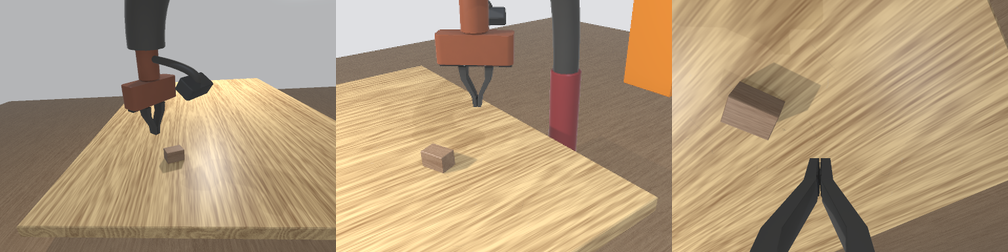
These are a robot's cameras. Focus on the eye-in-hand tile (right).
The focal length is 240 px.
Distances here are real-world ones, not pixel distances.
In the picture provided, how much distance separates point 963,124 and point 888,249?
91.50 inches

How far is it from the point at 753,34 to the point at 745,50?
1.8cm

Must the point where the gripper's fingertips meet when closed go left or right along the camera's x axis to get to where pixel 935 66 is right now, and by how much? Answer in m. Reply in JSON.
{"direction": "right", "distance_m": 0.108}

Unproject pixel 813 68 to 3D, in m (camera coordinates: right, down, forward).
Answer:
(-0.027, -0.057, 0.240)

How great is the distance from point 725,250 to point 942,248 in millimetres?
2331

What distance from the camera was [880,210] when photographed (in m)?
0.37

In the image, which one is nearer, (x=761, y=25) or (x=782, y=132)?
(x=761, y=25)

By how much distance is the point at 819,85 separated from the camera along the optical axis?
0.25 m

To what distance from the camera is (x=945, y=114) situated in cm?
26.9

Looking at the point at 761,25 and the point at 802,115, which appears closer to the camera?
the point at 761,25

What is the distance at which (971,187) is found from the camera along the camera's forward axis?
340mm

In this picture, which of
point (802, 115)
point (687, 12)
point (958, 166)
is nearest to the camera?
point (687, 12)

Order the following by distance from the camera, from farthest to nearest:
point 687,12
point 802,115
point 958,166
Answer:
point 958,166, point 802,115, point 687,12

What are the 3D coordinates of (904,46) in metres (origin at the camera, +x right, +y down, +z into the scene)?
(0.060, -0.075, 0.227)

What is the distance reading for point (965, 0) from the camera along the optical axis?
8.01 inches

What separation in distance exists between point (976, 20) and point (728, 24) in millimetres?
222

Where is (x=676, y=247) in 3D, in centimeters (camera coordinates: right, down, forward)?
(-30.3, 22.6, 44.5)

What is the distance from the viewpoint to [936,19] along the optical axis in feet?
0.70

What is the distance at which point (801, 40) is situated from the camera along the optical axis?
22.4 centimetres

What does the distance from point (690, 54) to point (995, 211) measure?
2293 millimetres

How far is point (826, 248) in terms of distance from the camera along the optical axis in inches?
17.42

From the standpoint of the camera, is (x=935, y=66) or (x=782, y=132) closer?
(x=935, y=66)

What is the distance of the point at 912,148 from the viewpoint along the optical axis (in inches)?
11.76

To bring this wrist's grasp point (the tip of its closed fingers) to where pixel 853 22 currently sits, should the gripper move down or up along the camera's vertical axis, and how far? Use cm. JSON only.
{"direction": "up", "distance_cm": 12.1}

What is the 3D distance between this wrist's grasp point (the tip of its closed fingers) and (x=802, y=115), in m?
0.12

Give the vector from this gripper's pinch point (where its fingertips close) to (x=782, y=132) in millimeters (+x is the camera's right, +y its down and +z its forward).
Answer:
(-57, -21, 127)

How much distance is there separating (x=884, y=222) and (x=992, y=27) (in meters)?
0.31
